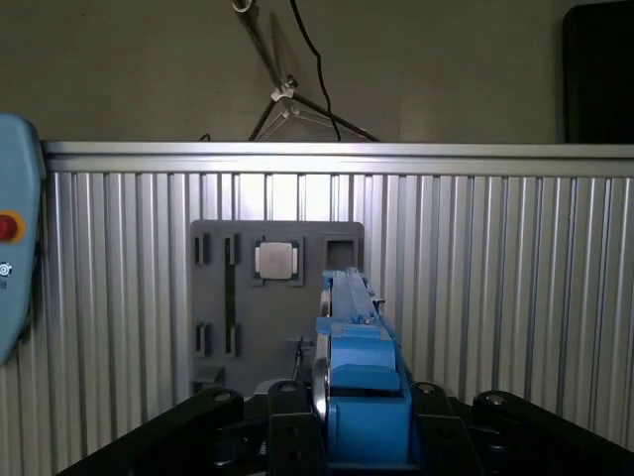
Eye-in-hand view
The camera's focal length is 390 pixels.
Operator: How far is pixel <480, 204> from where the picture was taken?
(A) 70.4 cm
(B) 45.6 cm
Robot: B
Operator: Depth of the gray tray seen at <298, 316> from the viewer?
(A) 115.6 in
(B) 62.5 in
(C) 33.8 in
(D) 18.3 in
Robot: D
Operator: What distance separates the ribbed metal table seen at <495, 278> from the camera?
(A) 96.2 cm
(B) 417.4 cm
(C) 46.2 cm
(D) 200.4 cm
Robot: C
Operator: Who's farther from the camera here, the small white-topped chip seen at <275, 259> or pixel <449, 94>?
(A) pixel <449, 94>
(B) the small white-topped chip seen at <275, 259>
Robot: A
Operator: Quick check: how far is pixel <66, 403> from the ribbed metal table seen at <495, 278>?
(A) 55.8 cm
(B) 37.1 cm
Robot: A
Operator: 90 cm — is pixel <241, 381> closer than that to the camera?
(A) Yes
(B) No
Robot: A
